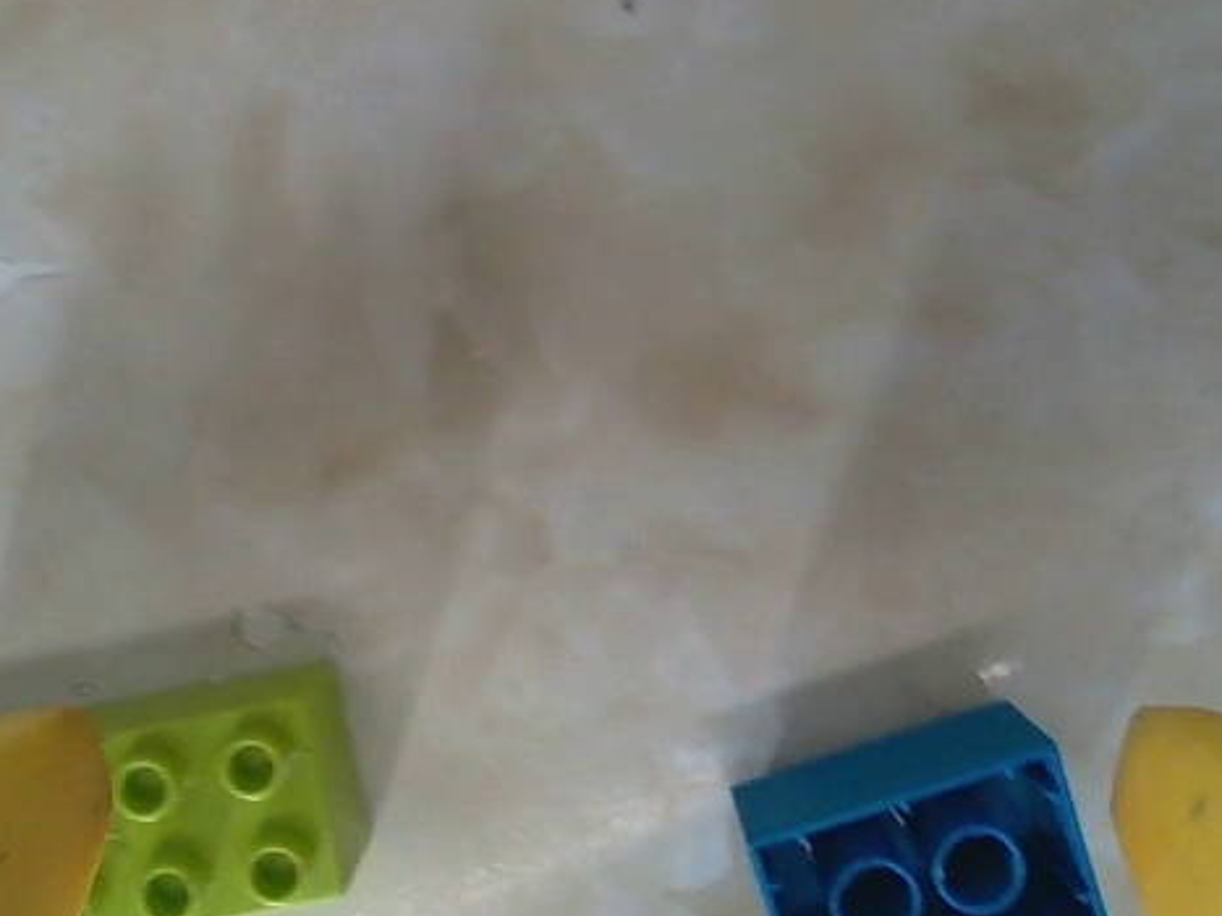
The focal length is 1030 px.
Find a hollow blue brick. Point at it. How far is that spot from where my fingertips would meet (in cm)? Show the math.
Where the fingertips would meet: pixel (614, 761), depth: about 9.3 cm
Hollow blue brick: pixel (917, 857), depth: about 15.5 cm
Ahead = object depth - fingertip depth = 15.5 - 9.3 = 6.2 cm
Right of the fingertips: about 4.6 cm
Down from the fingertips: about 3.8 cm
Total distance = sqrt(ahead^2 + right^2 + down^2) = sqrt(6.2^2 + 4.6^2 + 3.8^2) = 8.6 cm
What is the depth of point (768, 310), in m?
0.170
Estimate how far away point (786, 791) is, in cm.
16.3
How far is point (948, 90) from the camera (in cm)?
16.9
